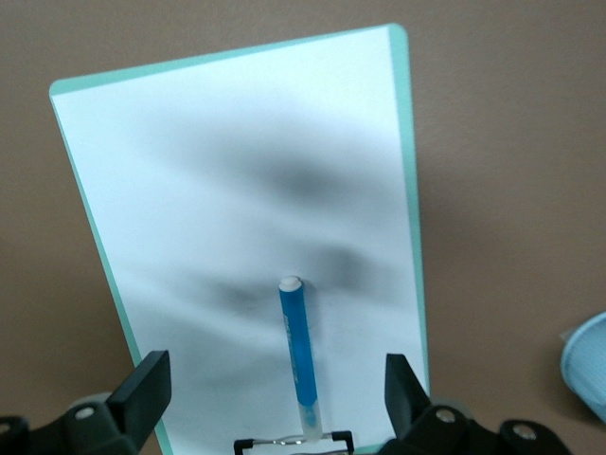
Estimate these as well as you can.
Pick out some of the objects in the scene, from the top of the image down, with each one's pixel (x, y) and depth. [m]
1. teal clipboard: [105, 120], 0.233 m
2. white paper: [205, 187], 0.242 m
3. blue marker: [291, 289], 0.246 m

